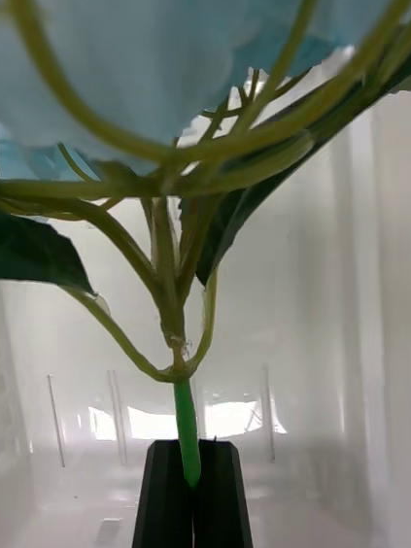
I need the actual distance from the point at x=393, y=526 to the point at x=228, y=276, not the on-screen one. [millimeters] It's about 221mm.
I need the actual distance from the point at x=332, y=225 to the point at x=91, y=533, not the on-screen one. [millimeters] It's about 270mm.
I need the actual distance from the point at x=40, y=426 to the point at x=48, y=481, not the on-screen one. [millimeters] It's about 45mm.
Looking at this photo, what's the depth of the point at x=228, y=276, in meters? It's 0.255m away.
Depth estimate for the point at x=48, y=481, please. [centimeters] It's roughly 28.9cm from the lens.
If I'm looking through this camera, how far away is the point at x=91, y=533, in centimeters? It's 27.0cm away.
